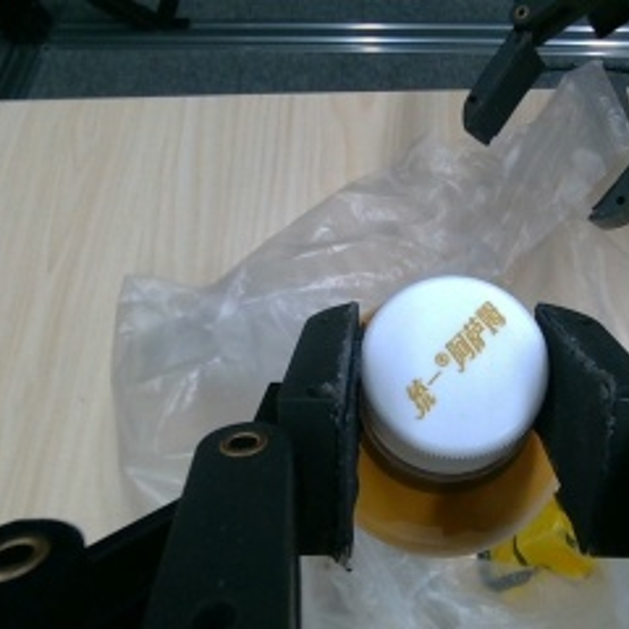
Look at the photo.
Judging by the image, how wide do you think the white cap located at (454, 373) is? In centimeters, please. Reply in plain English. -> For the white cap located at (454, 373), the width is 2.9 cm.
